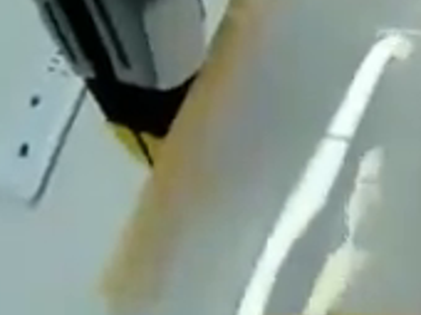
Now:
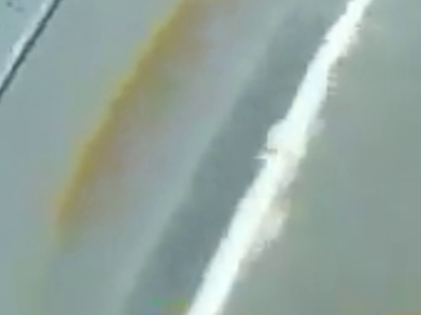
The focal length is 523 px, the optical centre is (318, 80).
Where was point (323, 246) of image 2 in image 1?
[406, 279]
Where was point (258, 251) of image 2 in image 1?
[338, 293]
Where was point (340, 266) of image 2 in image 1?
out of view
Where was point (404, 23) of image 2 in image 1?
out of view
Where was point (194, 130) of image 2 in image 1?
[254, 174]
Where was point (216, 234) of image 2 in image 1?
[292, 281]
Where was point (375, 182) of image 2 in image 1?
out of view
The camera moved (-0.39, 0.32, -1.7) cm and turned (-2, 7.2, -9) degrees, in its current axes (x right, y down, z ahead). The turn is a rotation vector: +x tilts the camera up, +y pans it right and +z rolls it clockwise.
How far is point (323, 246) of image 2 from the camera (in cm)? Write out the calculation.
Match in image 1: (406, 279)
Lens distortion: too large to triangulate
Depth ≈ 21.9 cm
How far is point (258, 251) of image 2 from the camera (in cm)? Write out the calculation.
Match in image 1: (338, 293)
Lens distortion: too large to triangulate
Depth ≈ 22.1 cm
